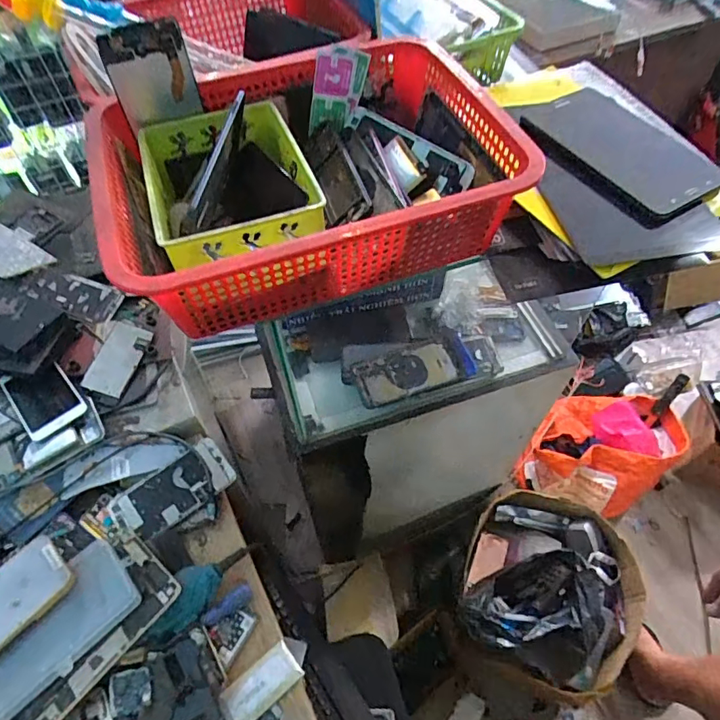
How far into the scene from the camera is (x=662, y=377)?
1.54m

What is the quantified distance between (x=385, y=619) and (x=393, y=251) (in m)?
1.02

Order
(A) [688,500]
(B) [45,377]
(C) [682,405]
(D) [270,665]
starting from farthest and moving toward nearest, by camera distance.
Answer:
(C) [682,405]
(A) [688,500]
(B) [45,377]
(D) [270,665]

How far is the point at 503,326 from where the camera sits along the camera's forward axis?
79.0 centimetres

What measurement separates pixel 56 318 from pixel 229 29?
46.0 cm

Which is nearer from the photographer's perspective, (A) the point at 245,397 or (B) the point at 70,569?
(B) the point at 70,569

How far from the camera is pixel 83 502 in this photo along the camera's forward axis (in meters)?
0.67

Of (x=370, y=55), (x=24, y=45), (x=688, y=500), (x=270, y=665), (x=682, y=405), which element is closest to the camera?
(x=370, y=55)

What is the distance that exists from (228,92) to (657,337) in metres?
1.59

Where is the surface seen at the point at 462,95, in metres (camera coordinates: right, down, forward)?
(0.093, -0.238, 0.456)

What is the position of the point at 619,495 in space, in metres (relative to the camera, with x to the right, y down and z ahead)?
(0.628, 0.328, 1.223)

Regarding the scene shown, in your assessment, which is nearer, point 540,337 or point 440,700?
point 540,337

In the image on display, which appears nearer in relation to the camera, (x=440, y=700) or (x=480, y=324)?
(x=480, y=324)

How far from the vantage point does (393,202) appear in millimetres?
439

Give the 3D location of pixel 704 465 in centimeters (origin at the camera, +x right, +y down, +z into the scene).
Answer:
(88.9, 27.2, 130.5)

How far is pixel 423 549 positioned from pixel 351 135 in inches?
40.08

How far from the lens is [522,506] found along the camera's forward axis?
117.7cm

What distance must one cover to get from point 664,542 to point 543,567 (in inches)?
20.24

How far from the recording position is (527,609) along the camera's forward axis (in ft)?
3.37

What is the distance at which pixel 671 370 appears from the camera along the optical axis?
1545mm

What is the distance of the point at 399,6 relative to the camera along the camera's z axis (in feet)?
1.90

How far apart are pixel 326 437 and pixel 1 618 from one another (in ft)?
1.33

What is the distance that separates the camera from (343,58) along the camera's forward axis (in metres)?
0.48
